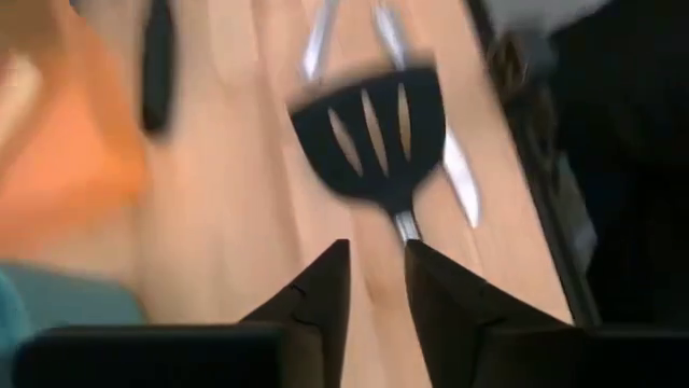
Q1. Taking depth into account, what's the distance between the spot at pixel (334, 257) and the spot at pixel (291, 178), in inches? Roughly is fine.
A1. Close to 8 in.

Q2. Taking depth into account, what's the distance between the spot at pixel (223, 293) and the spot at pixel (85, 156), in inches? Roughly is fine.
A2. Close to 7 in.

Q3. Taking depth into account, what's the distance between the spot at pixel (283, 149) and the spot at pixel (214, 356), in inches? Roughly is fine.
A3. Close to 11 in.

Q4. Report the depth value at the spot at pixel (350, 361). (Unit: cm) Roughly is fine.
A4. The spot at pixel (350, 361) sits about 27 cm away.

